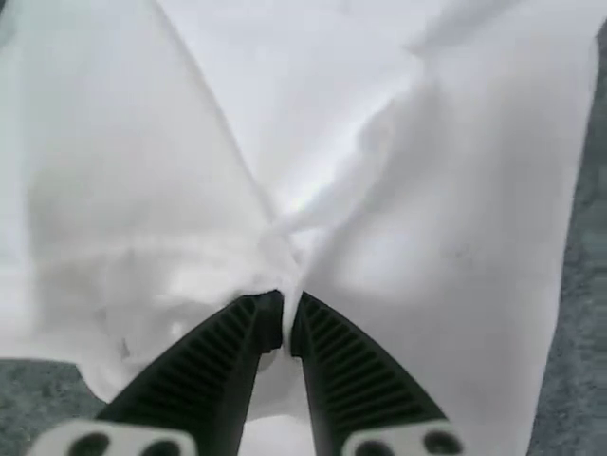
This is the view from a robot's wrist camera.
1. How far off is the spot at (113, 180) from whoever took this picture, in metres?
0.120 metres
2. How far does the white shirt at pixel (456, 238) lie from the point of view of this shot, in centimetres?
12.9 centimetres
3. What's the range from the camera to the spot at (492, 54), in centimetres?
11.4 centimetres
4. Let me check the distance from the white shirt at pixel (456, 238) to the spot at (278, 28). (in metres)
0.078 metres
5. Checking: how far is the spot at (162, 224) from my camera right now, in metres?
0.124 metres
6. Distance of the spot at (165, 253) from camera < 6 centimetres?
Nope
